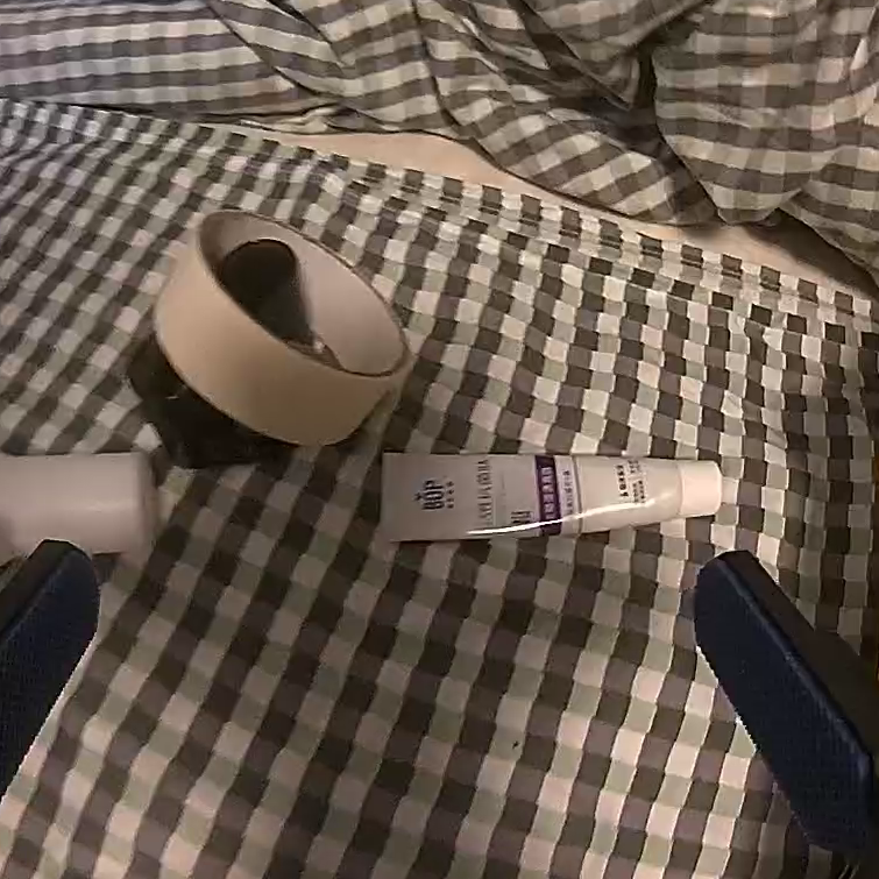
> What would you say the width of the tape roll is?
Close to 3.0 in.
